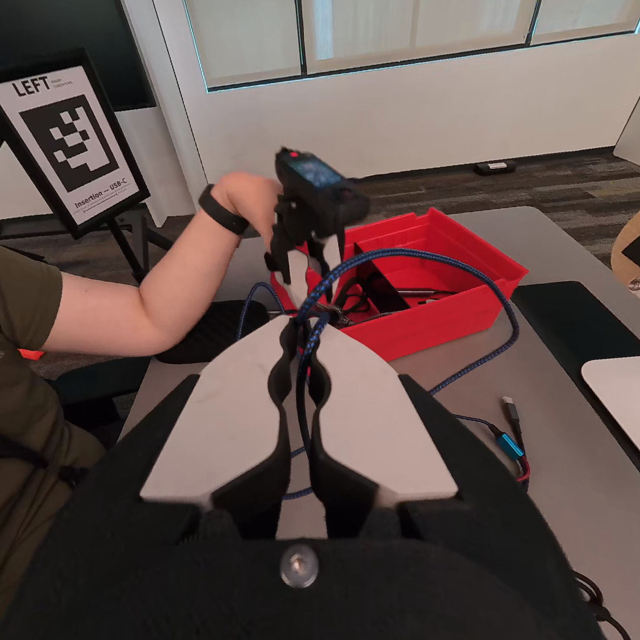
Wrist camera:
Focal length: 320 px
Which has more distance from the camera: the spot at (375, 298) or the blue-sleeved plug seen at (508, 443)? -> The spot at (375, 298)
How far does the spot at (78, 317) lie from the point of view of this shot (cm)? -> 40.4 centimetres
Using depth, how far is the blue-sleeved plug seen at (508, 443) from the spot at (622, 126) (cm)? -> 362.7 centimetres
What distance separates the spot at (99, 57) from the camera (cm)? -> 108.9 centimetres
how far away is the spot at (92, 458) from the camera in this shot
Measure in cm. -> 44.6 centimetres
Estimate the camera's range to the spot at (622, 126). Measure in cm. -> 276.7 centimetres
